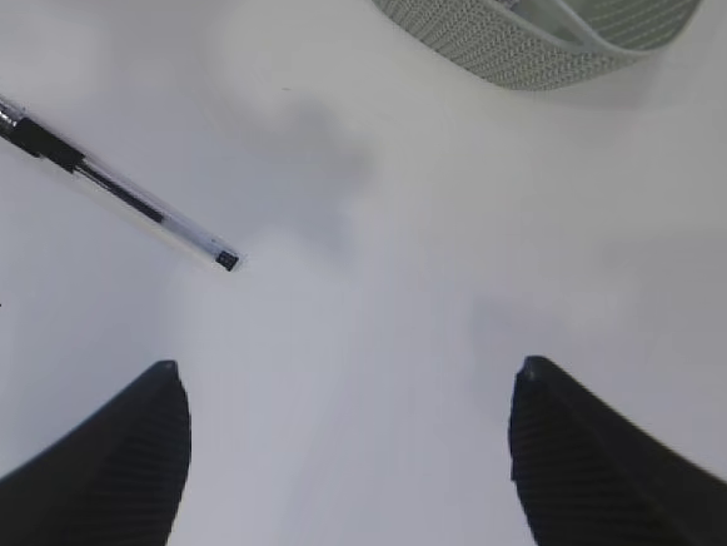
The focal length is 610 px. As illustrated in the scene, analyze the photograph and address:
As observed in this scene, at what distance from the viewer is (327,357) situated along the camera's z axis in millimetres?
305

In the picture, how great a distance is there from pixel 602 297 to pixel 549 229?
1.92 inches

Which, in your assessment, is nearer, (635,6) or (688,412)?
(635,6)

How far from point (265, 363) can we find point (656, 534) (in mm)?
240

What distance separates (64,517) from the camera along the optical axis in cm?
7.1

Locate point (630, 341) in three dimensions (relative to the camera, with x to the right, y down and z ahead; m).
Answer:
(0.150, 0.038, 0.353)

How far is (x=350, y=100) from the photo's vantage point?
31.7cm

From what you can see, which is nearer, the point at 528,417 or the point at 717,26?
the point at 528,417

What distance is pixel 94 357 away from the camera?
0.904 feet

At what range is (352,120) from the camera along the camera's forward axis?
316 millimetres

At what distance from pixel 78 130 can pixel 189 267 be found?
80 millimetres

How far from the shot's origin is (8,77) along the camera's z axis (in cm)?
27.3

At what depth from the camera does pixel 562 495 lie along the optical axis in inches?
3.87

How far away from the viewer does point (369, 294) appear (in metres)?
0.31

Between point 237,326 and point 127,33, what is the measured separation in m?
0.15

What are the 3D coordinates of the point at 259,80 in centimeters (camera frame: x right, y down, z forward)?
(-5.2, -9.6, 30.5)

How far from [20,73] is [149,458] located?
0.24 metres

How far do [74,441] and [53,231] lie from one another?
21.5 centimetres

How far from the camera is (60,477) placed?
3.10 inches

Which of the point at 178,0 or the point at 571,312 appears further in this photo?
the point at 571,312

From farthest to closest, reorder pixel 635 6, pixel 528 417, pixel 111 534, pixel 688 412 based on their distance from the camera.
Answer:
pixel 688 412 > pixel 635 6 > pixel 528 417 > pixel 111 534

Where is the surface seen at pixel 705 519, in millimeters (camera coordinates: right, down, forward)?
(37, 27, 69)

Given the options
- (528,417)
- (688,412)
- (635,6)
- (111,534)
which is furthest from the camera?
(688,412)
